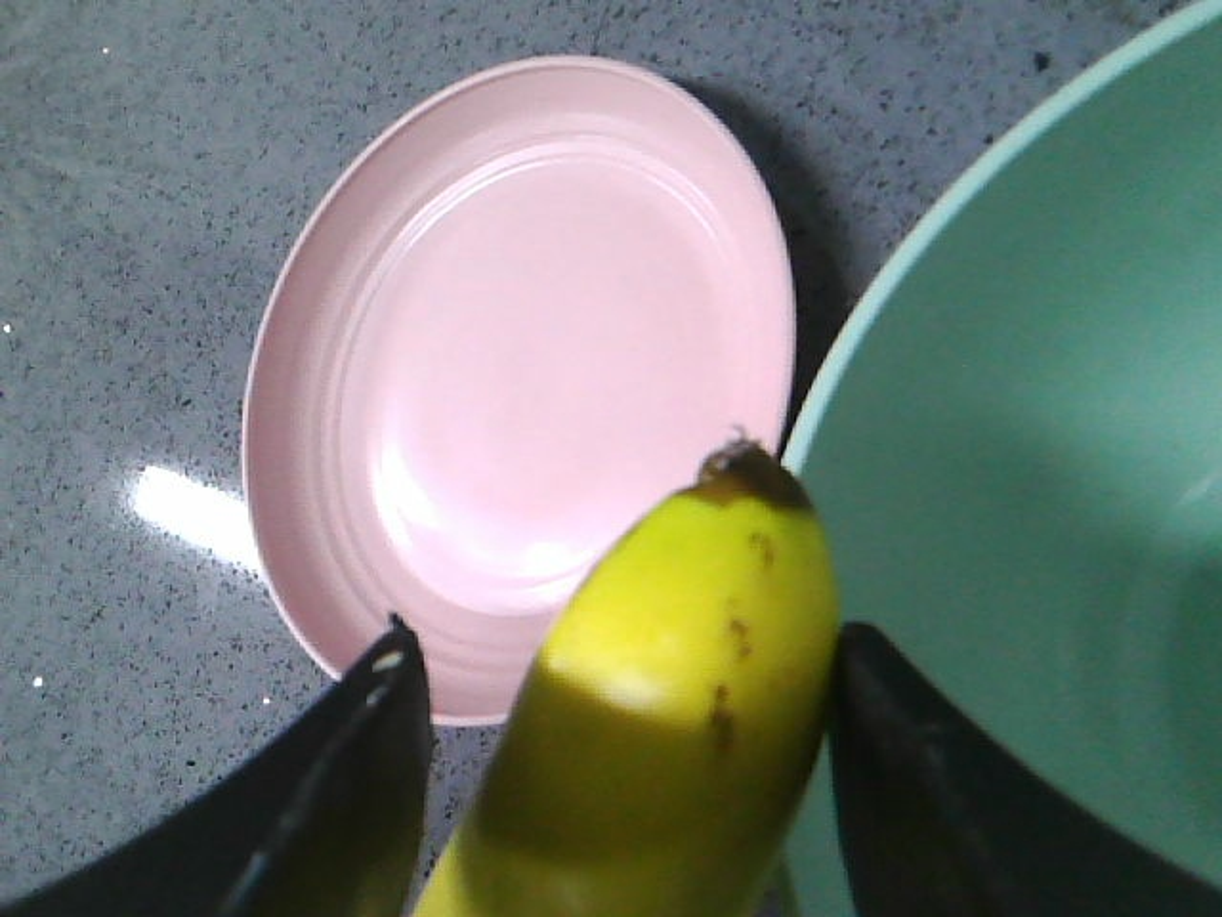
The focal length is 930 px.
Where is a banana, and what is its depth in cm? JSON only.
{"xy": [646, 774], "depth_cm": 9.4}
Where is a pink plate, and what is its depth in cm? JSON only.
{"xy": [531, 306], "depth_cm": 29.5}
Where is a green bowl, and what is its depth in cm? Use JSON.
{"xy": [1007, 438], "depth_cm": 17.1}
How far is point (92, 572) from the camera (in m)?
0.383
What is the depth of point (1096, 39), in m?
0.230
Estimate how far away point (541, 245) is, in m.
0.297
